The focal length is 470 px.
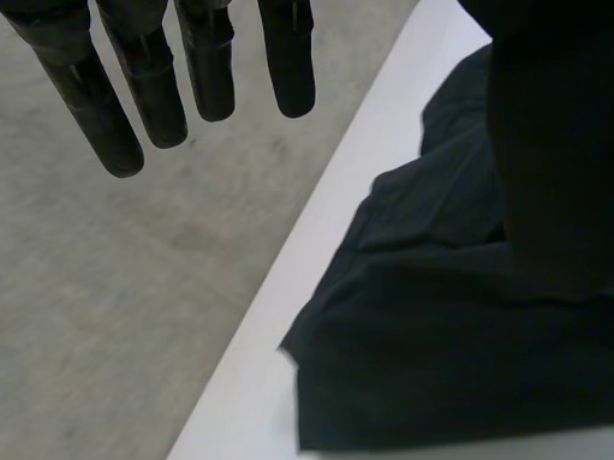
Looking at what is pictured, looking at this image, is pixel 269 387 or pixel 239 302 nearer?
pixel 269 387

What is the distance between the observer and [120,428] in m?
0.474

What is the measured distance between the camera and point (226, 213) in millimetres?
590

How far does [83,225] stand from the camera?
50.1 cm

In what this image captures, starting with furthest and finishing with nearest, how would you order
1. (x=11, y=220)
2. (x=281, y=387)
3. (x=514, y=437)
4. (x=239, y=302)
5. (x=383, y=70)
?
(x=383, y=70)
(x=239, y=302)
(x=11, y=220)
(x=281, y=387)
(x=514, y=437)

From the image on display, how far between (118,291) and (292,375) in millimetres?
235

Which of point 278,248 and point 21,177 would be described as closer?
point 21,177

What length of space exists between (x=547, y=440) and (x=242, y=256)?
444 millimetres

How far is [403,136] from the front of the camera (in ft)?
1.641

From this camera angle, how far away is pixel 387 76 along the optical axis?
0.718 metres

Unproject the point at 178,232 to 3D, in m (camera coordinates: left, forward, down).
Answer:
(0.152, 0.553, 0.003)

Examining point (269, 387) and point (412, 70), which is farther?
point (412, 70)

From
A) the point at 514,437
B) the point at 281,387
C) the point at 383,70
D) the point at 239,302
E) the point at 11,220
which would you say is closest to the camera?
the point at 514,437

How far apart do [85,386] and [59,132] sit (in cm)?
27.3

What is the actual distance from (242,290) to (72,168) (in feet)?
0.773

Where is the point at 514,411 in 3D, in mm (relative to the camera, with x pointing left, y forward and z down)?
(-85, 191, 74)

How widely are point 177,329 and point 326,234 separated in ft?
0.656

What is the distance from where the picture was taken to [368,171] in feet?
1.713

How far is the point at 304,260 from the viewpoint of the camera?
0.518 m

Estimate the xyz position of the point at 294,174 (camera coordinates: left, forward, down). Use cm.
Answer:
(1.7, 65.5, -7.6)

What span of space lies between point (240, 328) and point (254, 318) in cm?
2.7

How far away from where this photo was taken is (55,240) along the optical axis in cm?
48.4

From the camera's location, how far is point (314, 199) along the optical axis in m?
0.627
